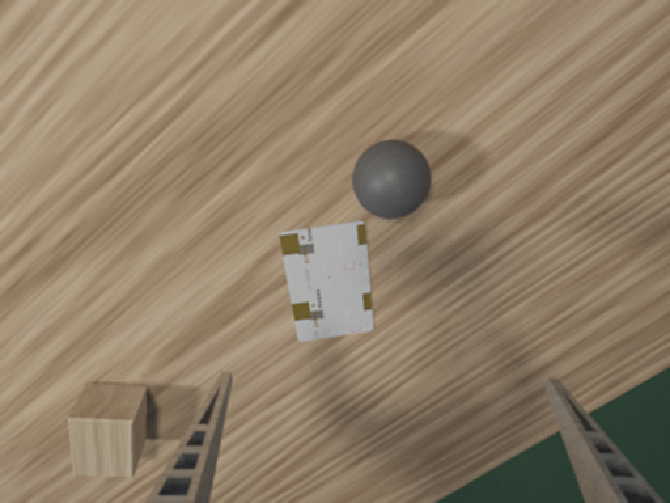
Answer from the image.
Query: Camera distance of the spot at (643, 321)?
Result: 33.5 centimeters
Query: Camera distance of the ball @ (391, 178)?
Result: 21.7 centimeters
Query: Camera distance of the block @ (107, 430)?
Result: 28.4 centimeters
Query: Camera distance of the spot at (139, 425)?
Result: 30.4 centimeters
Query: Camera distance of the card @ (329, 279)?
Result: 28.7 centimeters
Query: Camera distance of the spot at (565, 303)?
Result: 31.9 centimeters
